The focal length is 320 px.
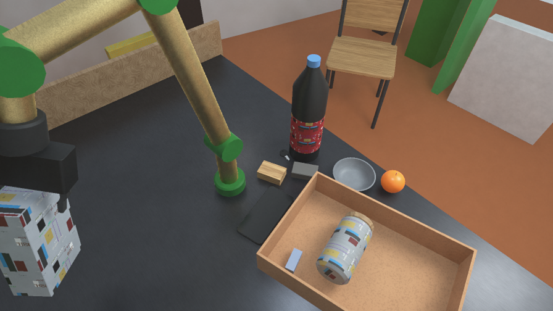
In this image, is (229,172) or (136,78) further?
(136,78)

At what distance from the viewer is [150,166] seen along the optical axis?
0.913 meters

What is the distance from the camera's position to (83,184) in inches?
34.22

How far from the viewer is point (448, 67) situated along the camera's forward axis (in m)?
2.448

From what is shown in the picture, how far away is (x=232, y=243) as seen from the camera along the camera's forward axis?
2.499 feet

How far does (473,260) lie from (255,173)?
0.542m

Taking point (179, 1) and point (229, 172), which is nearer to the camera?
point (229, 172)

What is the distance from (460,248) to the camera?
0.693 metres

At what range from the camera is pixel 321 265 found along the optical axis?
26.28 inches

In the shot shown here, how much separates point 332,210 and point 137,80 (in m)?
0.788

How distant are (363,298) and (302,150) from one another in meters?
0.394

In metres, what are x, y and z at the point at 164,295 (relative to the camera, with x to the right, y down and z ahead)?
(-0.236, 0.295, 0.684)

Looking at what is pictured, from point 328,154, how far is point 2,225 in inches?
28.91

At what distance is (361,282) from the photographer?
70.1cm

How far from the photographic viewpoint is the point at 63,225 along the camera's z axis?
21.43 inches

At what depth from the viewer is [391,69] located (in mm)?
2070

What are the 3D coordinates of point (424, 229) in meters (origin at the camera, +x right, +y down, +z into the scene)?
(0.328, 0.165, 0.719)

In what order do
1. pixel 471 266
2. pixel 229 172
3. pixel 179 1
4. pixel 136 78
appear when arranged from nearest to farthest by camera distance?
1. pixel 471 266
2. pixel 229 172
3. pixel 136 78
4. pixel 179 1

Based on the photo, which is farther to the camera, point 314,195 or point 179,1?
point 179,1

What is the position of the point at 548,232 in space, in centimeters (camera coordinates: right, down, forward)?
(153.4, 43.7, 182.9)

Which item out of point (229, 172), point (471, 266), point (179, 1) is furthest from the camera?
point (179, 1)

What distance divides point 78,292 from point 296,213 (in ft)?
1.654

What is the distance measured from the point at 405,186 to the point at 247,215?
43.0 centimetres
